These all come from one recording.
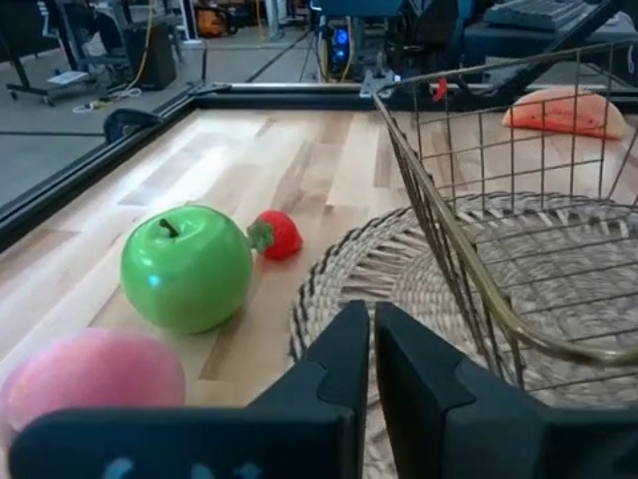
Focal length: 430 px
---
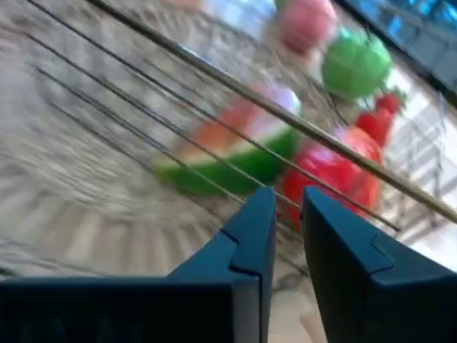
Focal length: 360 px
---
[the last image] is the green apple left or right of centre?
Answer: Right.
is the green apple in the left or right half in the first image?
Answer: Left.
